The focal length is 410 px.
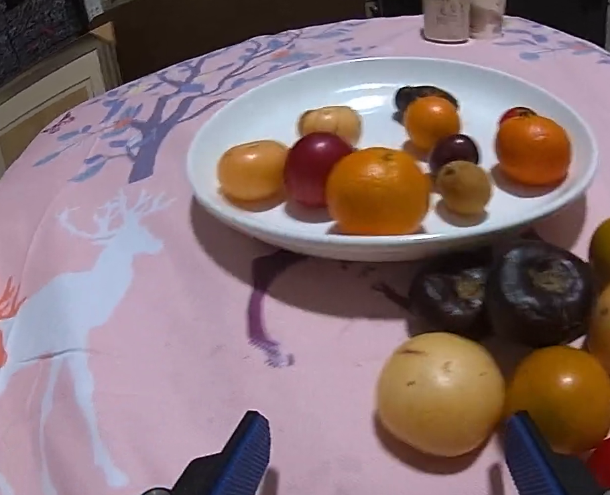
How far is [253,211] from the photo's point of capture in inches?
9.08

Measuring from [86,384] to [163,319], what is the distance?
5.0 cm

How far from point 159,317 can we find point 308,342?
8.0 cm

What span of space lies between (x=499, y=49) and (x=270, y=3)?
0.977 meters

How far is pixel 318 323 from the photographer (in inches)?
6.90

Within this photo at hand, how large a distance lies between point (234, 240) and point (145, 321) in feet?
0.216

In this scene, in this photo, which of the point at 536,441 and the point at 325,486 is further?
the point at 325,486

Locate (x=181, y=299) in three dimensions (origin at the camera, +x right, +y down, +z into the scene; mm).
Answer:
(-63, 25, 203)

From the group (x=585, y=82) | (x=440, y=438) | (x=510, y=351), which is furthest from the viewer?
(x=585, y=82)

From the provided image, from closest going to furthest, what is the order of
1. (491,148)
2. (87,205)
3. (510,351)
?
(510,351) < (491,148) < (87,205)

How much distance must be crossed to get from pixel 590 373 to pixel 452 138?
149 millimetres

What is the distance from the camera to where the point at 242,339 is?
17.5cm

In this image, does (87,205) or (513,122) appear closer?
(513,122)

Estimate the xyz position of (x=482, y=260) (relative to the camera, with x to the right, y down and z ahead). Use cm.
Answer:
(7.3, 0.4, 16.0)

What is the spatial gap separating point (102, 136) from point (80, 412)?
37.1 centimetres

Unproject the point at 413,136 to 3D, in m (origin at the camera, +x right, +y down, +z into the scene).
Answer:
(0.065, -0.072, 0.248)

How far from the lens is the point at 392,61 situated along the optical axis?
0.339m

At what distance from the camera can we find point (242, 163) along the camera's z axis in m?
0.223

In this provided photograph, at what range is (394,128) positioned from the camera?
29.0cm

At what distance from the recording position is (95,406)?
152 millimetres

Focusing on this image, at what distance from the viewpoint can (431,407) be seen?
0.111 metres

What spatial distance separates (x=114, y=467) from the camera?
0.128 metres

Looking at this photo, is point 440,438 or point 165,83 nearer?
point 440,438
